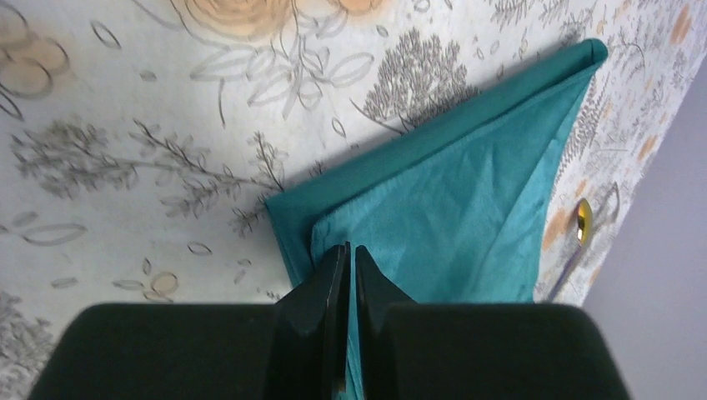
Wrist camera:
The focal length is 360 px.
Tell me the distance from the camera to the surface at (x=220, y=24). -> 0.092 meters
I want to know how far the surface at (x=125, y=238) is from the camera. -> 0.096 meters
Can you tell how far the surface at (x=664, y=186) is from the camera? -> 0.623 meters
